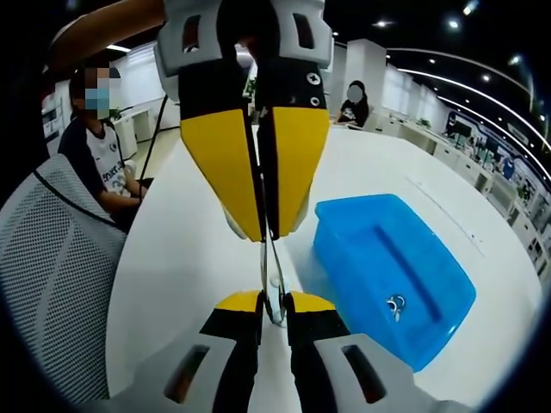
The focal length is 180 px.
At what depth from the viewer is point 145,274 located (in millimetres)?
143

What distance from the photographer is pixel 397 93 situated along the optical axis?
336.9 centimetres

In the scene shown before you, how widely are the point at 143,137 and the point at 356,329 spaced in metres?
4.363

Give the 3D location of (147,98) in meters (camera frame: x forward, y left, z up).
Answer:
(2.755, 2.955, 2.551)

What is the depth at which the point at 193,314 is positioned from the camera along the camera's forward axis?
0.405ft

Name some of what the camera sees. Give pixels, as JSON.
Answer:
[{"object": "tweezers", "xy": [269, 268]}]

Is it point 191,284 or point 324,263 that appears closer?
point 191,284

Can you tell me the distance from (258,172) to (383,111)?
5144 millimetres

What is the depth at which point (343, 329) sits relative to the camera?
0.063 meters

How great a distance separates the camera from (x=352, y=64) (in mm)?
2871

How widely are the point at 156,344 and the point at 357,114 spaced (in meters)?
2.406

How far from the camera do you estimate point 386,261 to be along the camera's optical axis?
0.177 metres

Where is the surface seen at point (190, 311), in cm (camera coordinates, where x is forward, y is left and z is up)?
(12.5, 7.4, -8.6)

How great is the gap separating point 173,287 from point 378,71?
4987mm

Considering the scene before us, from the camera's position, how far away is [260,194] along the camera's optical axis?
0.063 metres

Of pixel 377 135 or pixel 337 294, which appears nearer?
pixel 337 294

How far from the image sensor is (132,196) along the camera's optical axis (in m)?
0.610

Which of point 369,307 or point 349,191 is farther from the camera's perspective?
point 349,191
